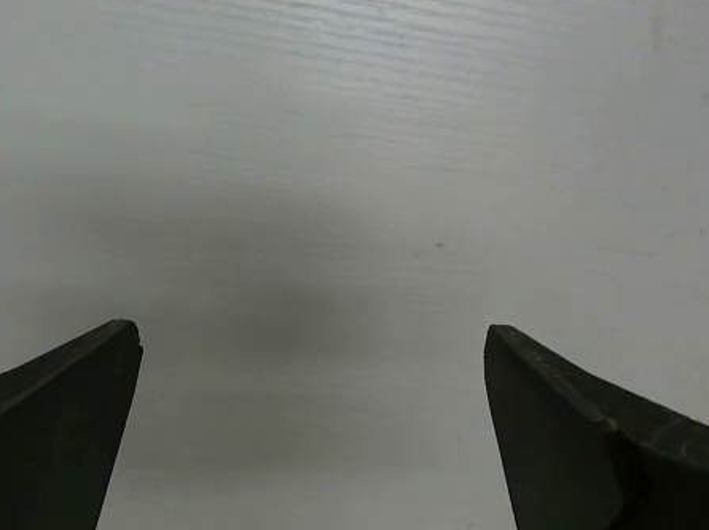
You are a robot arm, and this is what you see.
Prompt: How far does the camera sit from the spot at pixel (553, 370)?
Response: ~4.3 in

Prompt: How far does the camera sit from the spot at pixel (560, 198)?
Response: ~9.7 in

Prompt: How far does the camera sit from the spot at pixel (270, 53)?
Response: ~8.4 in

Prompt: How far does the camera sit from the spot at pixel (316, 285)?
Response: ~9.4 in

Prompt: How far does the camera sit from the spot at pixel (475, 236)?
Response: ~9.6 in

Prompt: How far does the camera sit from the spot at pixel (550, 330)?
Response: ~10.3 in

